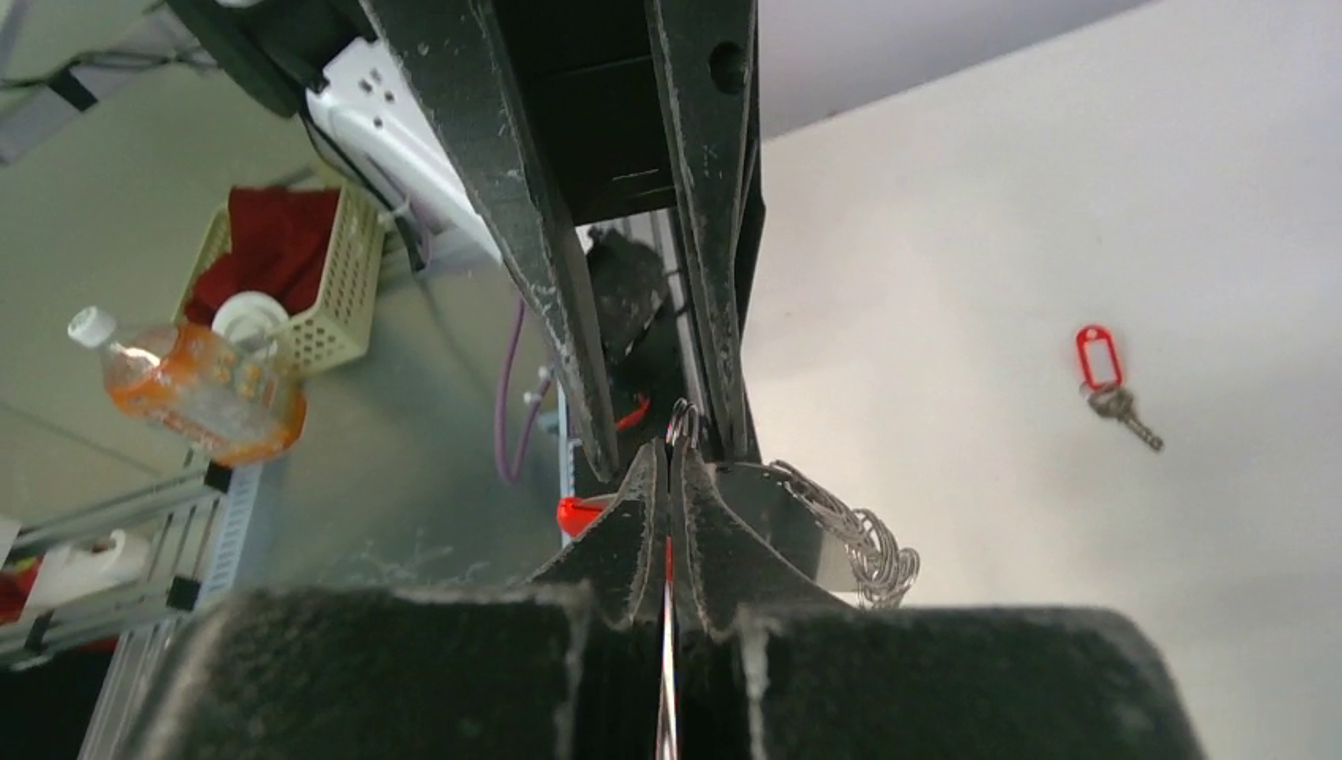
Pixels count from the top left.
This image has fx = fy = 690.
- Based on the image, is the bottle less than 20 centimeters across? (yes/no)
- yes
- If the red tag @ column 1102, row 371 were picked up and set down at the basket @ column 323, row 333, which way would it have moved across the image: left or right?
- left
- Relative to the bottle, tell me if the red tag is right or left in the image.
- right
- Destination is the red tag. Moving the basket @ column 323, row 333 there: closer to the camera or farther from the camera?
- closer
